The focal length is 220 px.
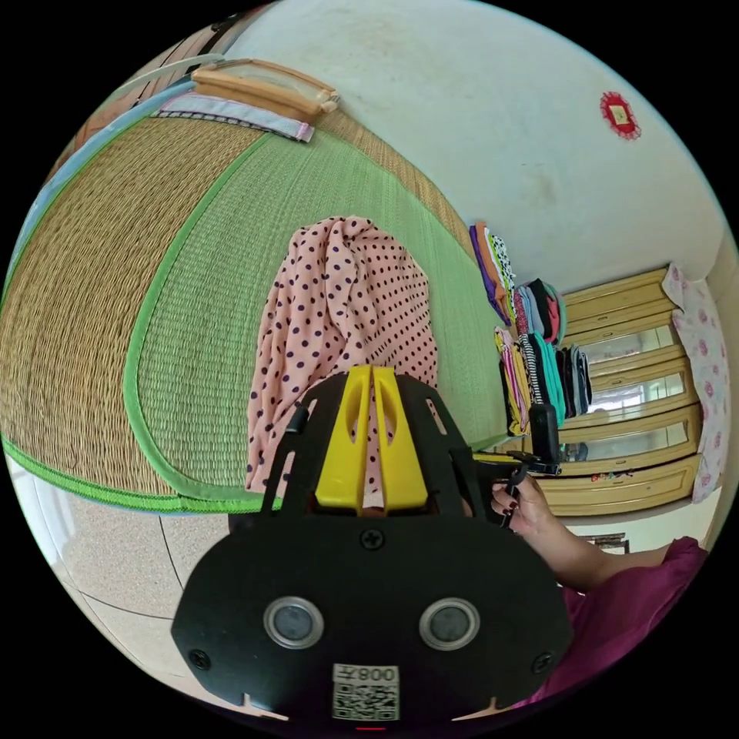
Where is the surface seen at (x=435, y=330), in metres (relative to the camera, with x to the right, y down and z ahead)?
(0.169, -0.119, 0.557)

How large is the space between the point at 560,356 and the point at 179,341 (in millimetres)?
1995

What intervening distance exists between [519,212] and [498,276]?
1.826 ft

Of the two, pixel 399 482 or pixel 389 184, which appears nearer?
pixel 399 482

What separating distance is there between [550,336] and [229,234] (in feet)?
6.591

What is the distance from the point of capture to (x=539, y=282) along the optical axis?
1.423 metres

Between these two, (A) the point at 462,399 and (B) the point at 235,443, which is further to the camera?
(A) the point at 462,399

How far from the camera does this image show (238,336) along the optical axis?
9.04 inches

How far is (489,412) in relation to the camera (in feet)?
2.422

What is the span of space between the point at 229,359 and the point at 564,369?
6.233 feet

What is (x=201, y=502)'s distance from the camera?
0.162 m

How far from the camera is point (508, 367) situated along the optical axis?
2.935ft

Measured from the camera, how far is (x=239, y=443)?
0.207 m

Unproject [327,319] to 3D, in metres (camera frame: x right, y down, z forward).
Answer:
(-0.058, -0.072, 0.274)

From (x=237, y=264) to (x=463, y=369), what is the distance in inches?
24.45

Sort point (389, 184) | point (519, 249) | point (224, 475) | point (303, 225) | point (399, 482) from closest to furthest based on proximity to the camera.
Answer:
point (399, 482) → point (224, 475) → point (303, 225) → point (389, 184) → point (519, 249)

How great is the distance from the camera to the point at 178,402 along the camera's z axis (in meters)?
0.169

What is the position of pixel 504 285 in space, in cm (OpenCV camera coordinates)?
(70.2, -47.7, 96.6)

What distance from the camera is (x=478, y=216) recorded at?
105.3 centimetres

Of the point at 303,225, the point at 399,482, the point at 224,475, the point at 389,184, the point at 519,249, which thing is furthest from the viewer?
the point at 519,249

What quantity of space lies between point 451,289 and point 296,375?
661 millimetres

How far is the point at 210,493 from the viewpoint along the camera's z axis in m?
0.170
